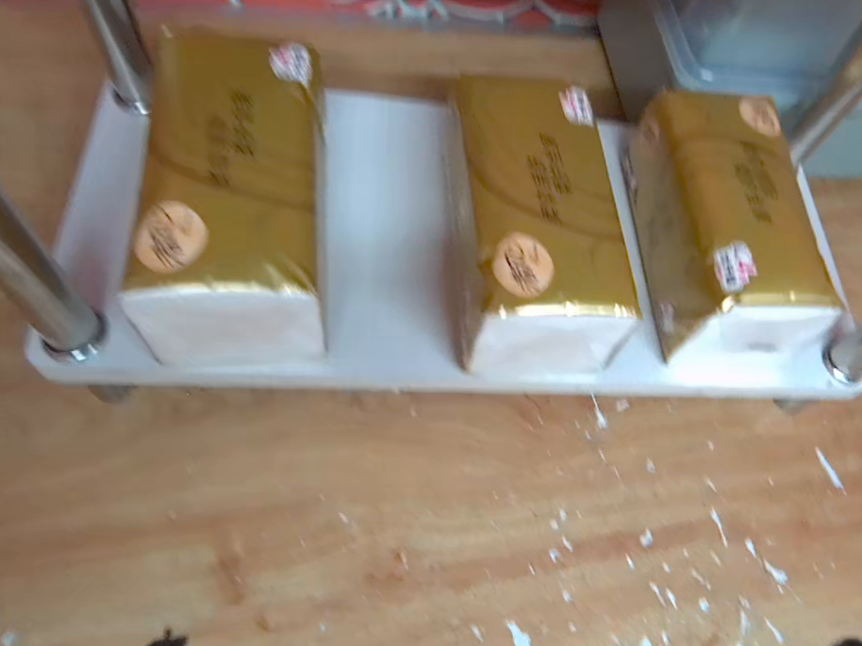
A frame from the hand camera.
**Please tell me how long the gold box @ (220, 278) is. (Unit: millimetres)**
163 mm

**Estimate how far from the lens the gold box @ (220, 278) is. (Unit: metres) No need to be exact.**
0.28 m

